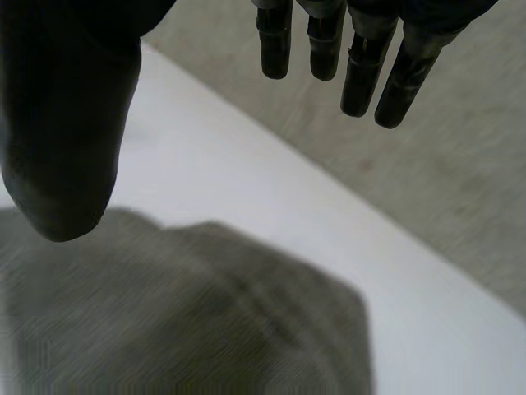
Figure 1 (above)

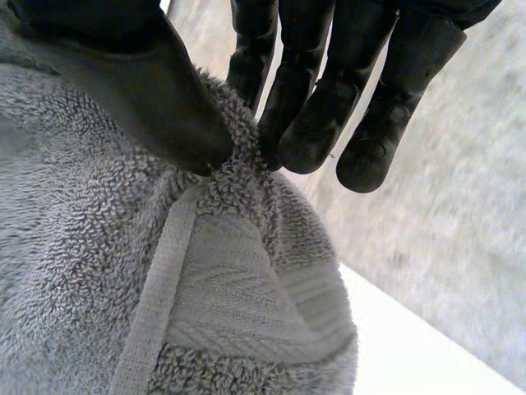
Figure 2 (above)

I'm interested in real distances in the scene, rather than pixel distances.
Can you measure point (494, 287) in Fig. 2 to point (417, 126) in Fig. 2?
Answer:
They're about 0.281 m apart.
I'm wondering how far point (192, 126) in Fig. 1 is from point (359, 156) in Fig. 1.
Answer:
My estimate is 0.362 m.
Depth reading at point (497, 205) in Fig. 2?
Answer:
About 0.490 m.
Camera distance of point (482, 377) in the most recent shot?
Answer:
About 0.481 m.
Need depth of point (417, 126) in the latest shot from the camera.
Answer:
Close to 0.545 m.
